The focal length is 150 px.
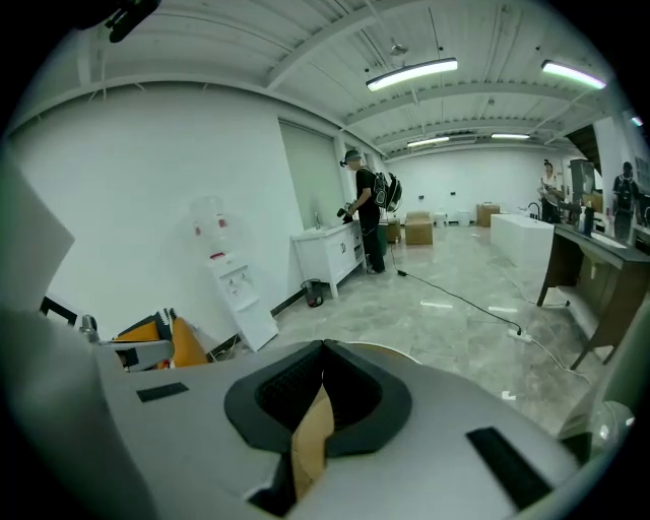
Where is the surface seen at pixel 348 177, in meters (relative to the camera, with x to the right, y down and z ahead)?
(0.532, -1.865, 2.940)

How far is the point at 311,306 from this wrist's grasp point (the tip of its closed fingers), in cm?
171.8

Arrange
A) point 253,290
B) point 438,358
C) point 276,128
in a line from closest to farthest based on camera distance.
1. point 438,358
2. point 253,290
3. point 276,128

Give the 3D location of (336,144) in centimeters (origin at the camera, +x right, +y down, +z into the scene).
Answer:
(27.7, -254.6, 272.9)

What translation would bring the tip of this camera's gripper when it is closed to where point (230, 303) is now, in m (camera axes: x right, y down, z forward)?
(-0.699, 0.227, 0.941)

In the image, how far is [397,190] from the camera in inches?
67.25

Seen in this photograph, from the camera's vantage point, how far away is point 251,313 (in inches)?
46.42

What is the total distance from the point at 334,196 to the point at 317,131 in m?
1.304

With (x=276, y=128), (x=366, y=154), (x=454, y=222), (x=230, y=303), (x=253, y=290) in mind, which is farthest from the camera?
(x=454, y=222)

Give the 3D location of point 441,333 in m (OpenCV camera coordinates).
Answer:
(0.900, 0.515, 0.952)

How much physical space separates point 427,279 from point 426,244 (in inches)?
65.29

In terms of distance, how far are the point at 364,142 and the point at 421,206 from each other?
9.946ft

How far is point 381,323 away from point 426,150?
18.657 ft

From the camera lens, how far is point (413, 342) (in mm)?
971

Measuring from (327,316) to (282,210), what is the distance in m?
1.299

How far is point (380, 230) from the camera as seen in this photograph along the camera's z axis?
7.602 ft

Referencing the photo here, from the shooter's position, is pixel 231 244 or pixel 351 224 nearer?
pixel 231 244

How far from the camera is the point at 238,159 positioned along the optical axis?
1.256m

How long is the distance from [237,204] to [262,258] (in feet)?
1.977

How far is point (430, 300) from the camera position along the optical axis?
4.441ft

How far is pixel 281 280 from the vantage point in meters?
1.780

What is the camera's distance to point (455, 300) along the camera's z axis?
122.4 centimetres

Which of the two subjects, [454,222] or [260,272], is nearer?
[260,272]

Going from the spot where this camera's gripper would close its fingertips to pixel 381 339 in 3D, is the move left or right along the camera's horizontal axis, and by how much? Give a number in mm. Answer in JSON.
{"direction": "right", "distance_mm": 456}

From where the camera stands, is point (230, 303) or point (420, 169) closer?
point (230, 303)

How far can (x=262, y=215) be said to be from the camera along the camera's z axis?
1538 millimetres

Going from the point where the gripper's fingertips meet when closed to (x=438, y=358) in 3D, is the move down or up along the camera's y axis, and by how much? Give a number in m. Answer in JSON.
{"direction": "down", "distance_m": 0.552}
